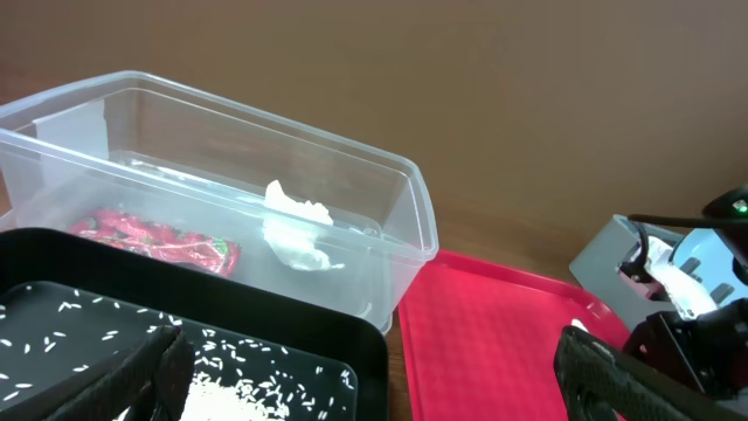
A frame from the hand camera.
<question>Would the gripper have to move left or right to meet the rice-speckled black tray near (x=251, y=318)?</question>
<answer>left</answer>
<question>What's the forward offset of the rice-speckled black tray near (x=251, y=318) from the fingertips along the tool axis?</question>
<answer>5.8 inches</answer>
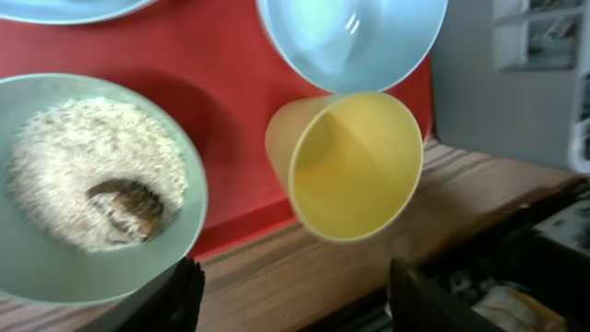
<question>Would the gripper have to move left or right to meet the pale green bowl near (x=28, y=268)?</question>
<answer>left</answer>
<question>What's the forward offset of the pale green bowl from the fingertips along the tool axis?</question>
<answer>2.1 inches</answer>
